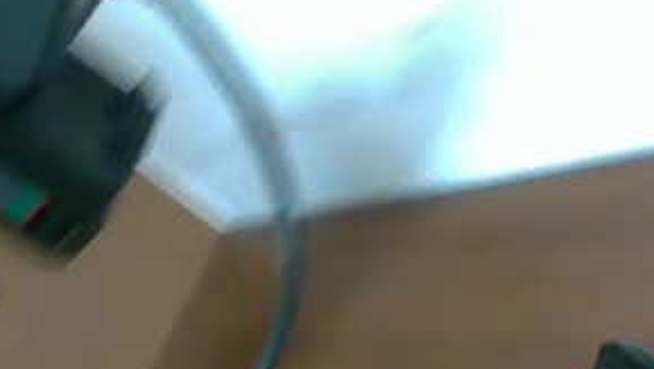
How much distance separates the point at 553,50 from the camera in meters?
0.53

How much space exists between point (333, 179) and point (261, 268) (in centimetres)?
16.1

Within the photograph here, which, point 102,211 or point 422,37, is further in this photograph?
point 422,37

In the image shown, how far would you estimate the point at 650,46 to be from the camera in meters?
0.50

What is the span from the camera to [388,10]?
1.833 feet

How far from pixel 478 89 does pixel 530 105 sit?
0.133ft

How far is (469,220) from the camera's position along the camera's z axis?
0.67 meters

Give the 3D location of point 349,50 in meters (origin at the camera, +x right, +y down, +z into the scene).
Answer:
(0.018, -0.112, 0.616)

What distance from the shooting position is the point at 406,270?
2.273 ft

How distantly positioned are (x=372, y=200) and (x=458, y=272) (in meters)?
0.18

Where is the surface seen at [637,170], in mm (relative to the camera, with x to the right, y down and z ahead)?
(224, -12, 569)

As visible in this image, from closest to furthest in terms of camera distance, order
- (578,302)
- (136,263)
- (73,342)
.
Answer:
(578,302)
(73,342)
(136,263)

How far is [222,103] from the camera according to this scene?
756 mm

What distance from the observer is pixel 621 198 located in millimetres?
564

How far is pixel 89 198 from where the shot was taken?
13.5 cm

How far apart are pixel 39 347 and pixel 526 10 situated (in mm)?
655

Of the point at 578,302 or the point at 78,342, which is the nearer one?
the point at 578,302

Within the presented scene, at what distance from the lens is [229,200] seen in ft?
3.12

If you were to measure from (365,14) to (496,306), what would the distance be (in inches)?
9.60

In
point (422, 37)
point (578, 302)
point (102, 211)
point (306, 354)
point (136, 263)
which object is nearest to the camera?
point (102, 211)

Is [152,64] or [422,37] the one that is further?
[152,64]

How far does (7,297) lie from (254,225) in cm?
31.6

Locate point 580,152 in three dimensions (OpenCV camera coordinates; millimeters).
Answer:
(199, -27, 612)
